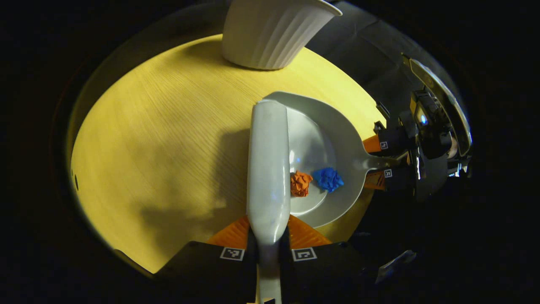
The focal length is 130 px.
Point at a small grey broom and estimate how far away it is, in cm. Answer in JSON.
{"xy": [268, 164], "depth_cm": 11.3}
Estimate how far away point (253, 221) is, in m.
0.10
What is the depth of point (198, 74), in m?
0.20
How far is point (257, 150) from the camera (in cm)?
11.9
